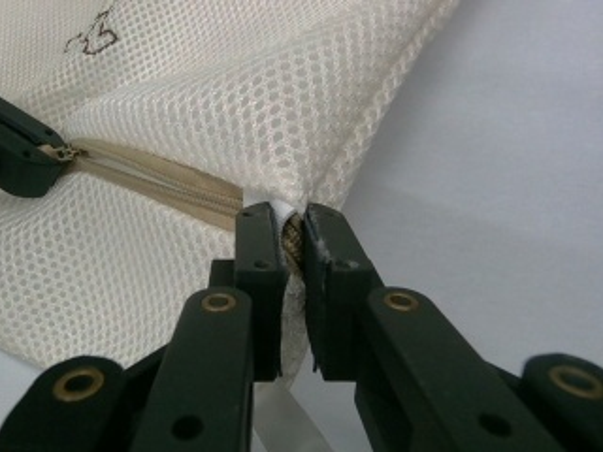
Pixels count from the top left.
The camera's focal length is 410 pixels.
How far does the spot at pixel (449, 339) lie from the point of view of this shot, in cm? 6.3 cm.
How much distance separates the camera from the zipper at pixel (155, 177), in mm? 130 mm.
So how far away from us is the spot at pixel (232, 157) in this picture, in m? 0.107 m.
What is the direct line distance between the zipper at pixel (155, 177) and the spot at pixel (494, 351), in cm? 12.9 cm.
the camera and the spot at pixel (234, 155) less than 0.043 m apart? No.
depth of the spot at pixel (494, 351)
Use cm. 14.6 cm.
